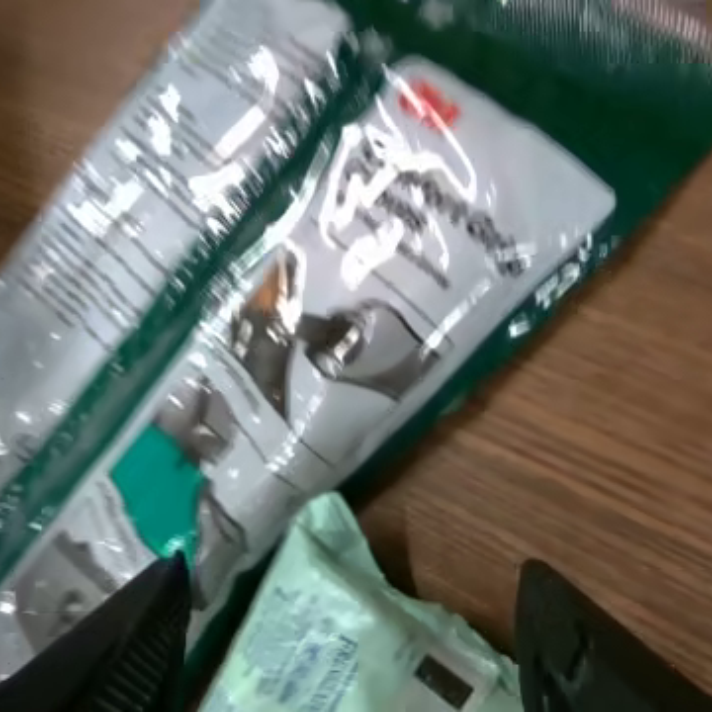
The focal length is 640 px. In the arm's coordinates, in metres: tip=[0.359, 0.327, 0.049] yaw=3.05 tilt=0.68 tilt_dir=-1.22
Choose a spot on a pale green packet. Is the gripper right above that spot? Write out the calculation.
Pale green packet: at (341, 633)
Where the gripper would land: (436, 545)
Gap right in the image ≈ -0.016 m
Gap up in the image ≈ -0.016 m
Image right, in the arm's axes = (cos(yaw), sin(yaw)) = (cos(3.05), sin(3.05)) = (-0.996, 0.091)
Image up, in the arm's axes = (-sin(yaw), cos(yaw)) = (-0.091, -0.996)
Move = gap right × image right + gap up × image up = -0.016 × (-0.996, 0.091) + (-0.016) × (-0.091, -0.996) = (0.017, 0.014) m
Target = tip + move = (0.359, 0.327) + (0.017, 0.014) = (0.376, 0.341) m
Length of the move = √(0.017² + 0.014²) = 0.022 m
Lined up (within 0.02 m)? 0.022 ≥ 0.02, so no
